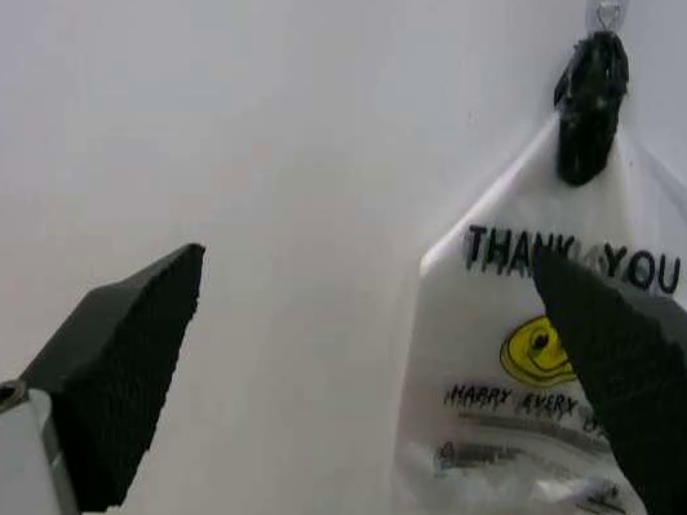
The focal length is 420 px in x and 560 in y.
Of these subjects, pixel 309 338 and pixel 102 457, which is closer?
pixel 102 457

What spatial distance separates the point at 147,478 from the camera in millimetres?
543

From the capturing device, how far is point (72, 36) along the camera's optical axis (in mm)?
451

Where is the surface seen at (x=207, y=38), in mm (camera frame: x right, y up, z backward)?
(-148, 179, -450)

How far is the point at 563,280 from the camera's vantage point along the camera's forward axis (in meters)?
0.112

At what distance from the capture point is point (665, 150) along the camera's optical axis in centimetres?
46.5

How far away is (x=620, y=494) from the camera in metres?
0.478

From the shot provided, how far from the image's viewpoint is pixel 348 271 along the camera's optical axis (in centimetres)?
49.3

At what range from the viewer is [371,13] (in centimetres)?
44.3

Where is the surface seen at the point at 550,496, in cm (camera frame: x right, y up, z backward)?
(25.9, -22.4, -52.8)

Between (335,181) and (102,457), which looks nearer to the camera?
(102,457)

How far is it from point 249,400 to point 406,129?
31.0 centimetres

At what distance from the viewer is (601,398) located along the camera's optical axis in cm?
9.8

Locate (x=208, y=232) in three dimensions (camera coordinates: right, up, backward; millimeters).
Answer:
(-159, 22, -488)

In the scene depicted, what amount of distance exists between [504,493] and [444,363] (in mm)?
162

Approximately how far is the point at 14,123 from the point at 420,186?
0.469 m

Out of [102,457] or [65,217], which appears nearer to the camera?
[102,457]

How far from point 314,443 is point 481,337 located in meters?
0.228

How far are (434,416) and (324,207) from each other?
0.231m

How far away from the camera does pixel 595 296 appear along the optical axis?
0.100 metres

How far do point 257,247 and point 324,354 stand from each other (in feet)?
0.415
